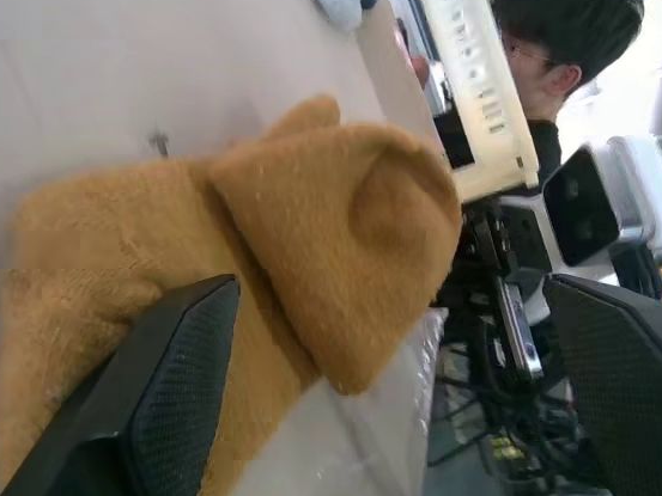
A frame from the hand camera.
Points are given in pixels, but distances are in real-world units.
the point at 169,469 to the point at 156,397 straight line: 11 mm.
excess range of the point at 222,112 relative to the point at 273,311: 25 mm.
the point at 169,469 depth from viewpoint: 65 mm.
